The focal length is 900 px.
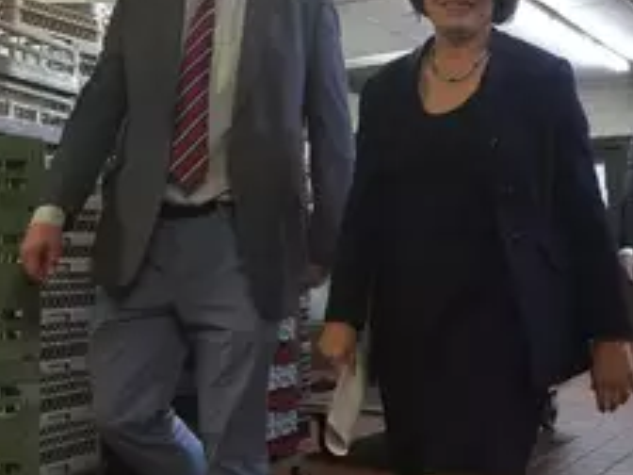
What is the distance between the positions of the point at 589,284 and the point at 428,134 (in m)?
0.36

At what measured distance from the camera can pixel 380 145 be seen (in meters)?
1.55

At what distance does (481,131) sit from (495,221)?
0.15 meters

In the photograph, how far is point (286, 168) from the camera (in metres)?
1.80

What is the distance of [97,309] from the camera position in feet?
6.19

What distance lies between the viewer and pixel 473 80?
4.93 feet

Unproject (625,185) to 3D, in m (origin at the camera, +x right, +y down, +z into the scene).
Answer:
(1.55, -0.26, 4.46)

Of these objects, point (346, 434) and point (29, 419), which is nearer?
point (346, 434)

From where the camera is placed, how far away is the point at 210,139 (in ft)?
6.02

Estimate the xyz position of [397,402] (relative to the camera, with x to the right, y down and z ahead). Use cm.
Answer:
(13, 27, 146)

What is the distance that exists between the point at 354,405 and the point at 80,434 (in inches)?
72.7

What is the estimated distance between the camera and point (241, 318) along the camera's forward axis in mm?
1772

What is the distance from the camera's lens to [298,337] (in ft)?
11.8

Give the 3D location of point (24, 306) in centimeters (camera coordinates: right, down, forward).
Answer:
(-65, 16, 202)

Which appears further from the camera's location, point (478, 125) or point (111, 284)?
point (111, 284)

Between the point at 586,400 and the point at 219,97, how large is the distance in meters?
4.59

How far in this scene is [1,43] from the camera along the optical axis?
221 centimetres

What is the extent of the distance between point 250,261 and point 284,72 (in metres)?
0.40

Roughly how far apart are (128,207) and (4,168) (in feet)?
1.24

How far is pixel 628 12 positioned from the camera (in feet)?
26.1
